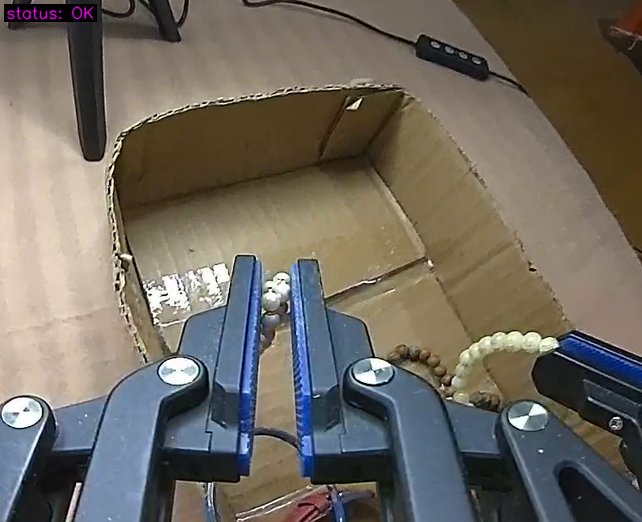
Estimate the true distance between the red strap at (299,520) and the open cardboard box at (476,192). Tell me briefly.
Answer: 176 mm
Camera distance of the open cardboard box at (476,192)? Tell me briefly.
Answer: About 251 mm from the camera.
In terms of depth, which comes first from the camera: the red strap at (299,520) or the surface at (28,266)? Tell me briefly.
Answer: The nearer one is the red strap at (299,520).
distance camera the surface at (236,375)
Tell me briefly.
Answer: Close to 83 mm.
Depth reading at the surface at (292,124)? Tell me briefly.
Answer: 251 mm, roughly.
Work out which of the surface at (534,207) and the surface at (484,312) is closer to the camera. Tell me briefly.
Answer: The nearer one is the surface at (484,312).
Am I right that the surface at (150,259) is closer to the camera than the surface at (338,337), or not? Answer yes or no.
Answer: No
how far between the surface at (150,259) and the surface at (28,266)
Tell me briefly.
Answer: Best guess: 63 mm.
